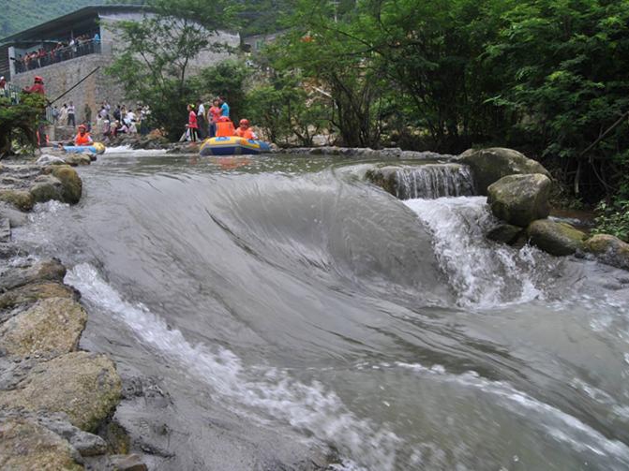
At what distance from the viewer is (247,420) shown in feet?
9.07

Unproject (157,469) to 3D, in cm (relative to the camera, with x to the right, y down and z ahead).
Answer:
(-68, 102, 217)

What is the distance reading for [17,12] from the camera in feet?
171

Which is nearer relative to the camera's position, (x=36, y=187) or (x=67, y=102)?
(x=36, y=187)

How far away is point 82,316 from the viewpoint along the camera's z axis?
3033mm

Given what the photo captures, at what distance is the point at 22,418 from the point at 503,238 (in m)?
6.13

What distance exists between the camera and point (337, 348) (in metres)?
4.07

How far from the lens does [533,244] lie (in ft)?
21.5

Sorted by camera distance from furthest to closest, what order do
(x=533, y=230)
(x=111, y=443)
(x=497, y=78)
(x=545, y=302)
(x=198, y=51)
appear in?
(x=198, y=51), (x=497, y=78), (x=533, y=230), (x=545, y=302), (x=111, y=443)

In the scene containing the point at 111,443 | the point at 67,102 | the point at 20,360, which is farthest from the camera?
the point at 67,102

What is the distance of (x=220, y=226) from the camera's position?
6.08 m

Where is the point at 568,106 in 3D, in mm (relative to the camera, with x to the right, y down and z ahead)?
(4212, -2148, 8463)

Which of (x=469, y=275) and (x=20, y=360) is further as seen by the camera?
(x=469, y=275)

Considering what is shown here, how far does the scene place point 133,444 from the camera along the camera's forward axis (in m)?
2.24

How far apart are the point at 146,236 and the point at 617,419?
14.7 ft

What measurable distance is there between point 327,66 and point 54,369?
13.2 meters

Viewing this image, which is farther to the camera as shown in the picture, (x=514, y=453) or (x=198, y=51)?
(x=198, y=51)

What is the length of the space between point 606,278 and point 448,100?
8.36m

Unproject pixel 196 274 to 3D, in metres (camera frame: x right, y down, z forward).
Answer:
(-1.15, 0.38, 4.84)

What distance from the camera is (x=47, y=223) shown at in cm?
534

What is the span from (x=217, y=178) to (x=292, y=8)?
28.9ft

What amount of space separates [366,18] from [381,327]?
1022 centimetres

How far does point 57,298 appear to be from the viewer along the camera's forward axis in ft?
10.5
